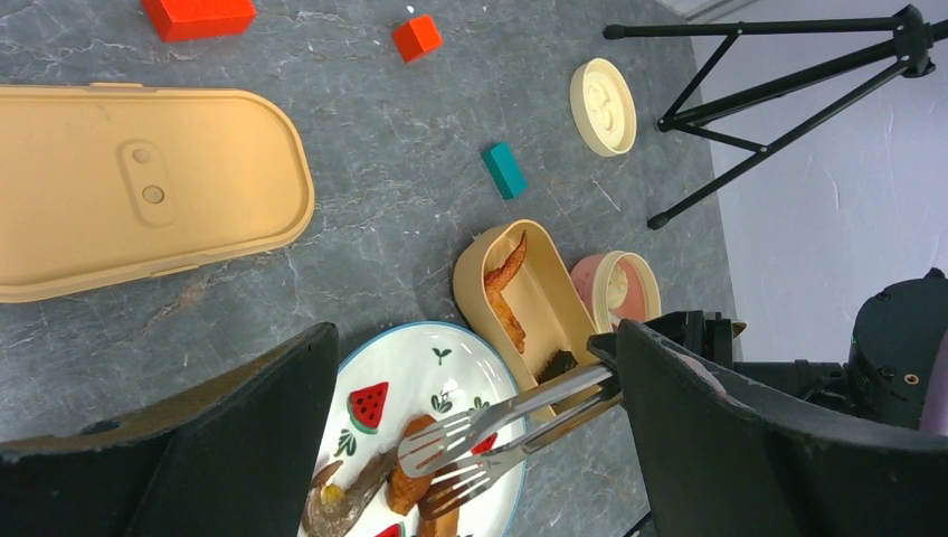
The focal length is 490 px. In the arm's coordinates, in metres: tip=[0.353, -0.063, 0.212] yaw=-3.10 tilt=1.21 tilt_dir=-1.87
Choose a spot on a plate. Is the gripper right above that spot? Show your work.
Plate: at (426, 364)
Going straight down, the gripper lands at: (263, 349)
Gap right in the picture ≈ 0.120 m
Gap up in the picture ≈ -0.009 m
Picture right, in the arm's axes = (cos(yaw), sin(yaw)) = (cos(-3.10), sin(-3.10)) = (-0.999, -0.042)
Picture up, in the arm's axes = (-sin(yaw), cos(yaw)) = (0.042, -0.999)
Move = gap right * picture right + gap up * picture up = 0.120 * (-0.999, -0.042) + (-0.009) * (0.042, -0.999) = (-0.120, 0.004) m
Target = tip + move = (0.353, -0.063) + (-0.120, 0.004) = (0.233, -0.059) m
Distance to move = sqrt((-0.120)^2 + 0.004^2) = 0.120 m
Lined up (within 0.02 m)? 0.120 >= 0.02, so no
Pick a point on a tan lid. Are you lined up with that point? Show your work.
Tan lid: at (155, 184)
Going straight down, the gripper lands at: (263, 349)
Gap right in the picture ≈ -0.068 m
Gap up in the picture ≈ 0.088 m
Picture right, in the arm's axes = (cos(yaw), sin(yaw)) = (cos(-3.10), sin(-3.10)) = (-0.999, -0.042)
Picture up, in the arm's axes = (-sin(yaw), cos(yaw)) = (0.042, -0.999)
Move = gap right * picture right + gap up * picture up = -0.068 * (-0.999, -0.042) + 0.088 * (0.042, -0.999) = (0.072, -0.085) m
Target = tip + move = (0.353, -0.063) + (0.072, -0.085) = (0.425, -0.148) m
Distance to move = sqrt(0.072^2 + (-0.085)^2) = 0.111 m
Lined up (within 0.02 m)? 0.111 >= 0.02, so no
